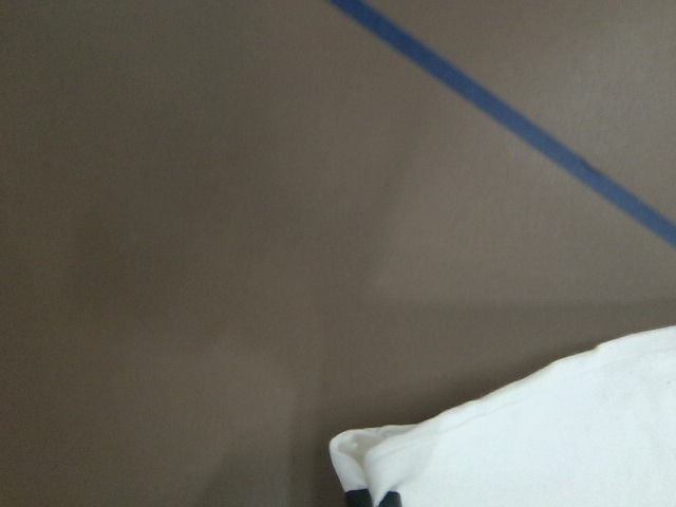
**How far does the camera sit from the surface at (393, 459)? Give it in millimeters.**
about 189 millimeters

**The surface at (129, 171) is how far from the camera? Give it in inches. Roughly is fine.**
about 8 inches

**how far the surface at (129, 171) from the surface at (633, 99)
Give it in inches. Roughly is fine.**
about 9 inches

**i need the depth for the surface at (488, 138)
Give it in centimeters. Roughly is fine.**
about 23 centimeters

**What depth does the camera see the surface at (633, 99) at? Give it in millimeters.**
about 240 millimeters

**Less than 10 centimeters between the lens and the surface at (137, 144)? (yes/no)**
no

